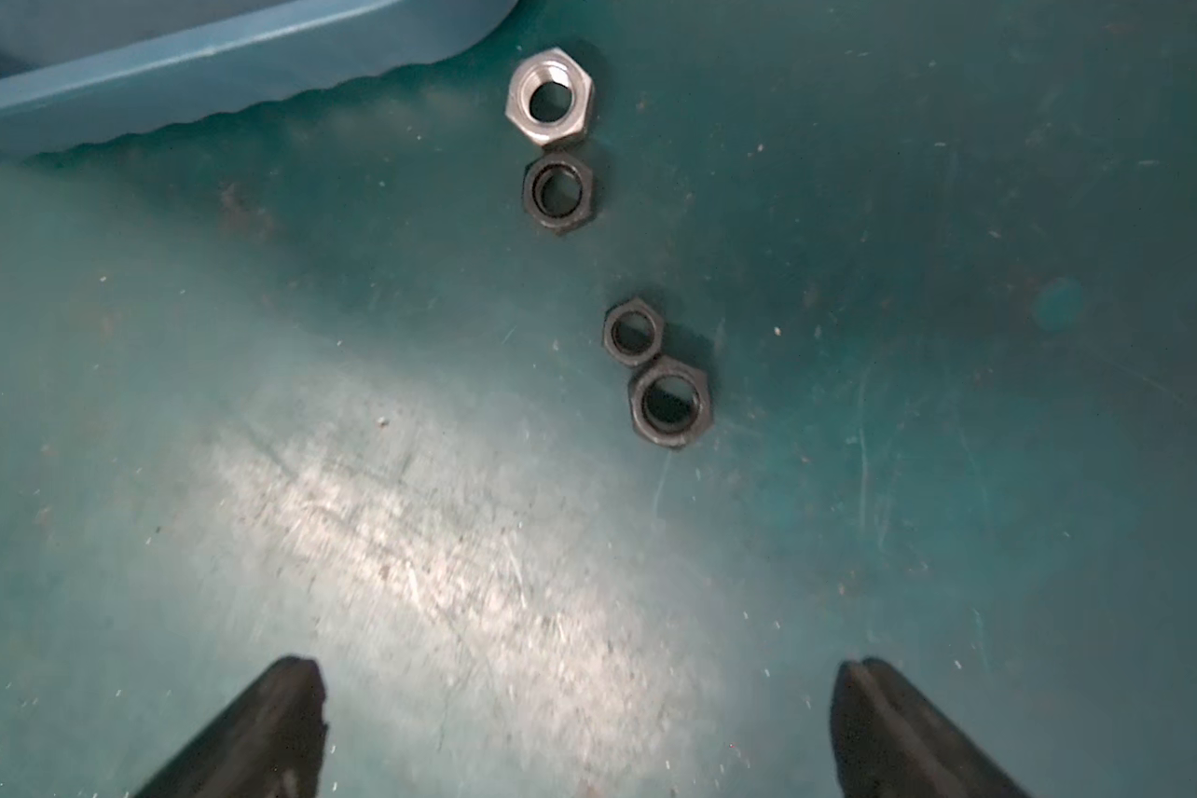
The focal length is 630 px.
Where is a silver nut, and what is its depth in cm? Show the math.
Position in the image: (549, 68)
Edges: (517, 68), (586, 132)
Apparent size = √((586 - 517)² + (132 - 68)²) = 94 px
Actual size ≈ 2.7 cm
Depth = focal length × actual size / apparent size = 630 × 2.7 / 94 = 18.1 cm
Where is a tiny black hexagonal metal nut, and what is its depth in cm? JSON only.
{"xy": [630, 324], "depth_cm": 19.5}
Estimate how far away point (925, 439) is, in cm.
18.7
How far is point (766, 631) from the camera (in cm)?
19.4
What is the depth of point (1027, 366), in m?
0.183
